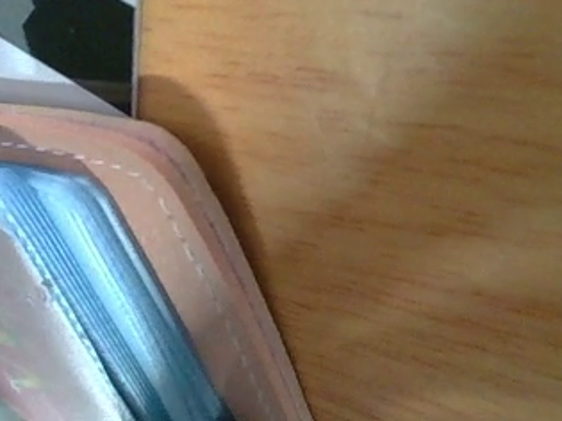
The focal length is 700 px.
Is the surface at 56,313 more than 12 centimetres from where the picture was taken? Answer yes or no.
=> No.
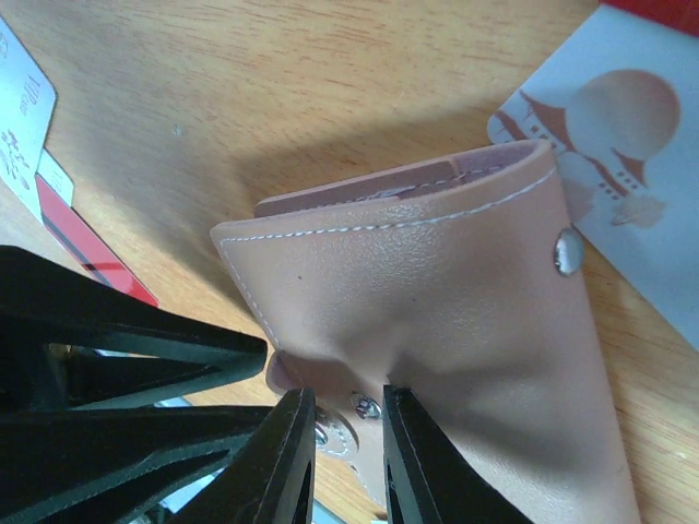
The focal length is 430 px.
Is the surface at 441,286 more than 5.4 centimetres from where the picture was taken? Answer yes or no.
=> Yes.
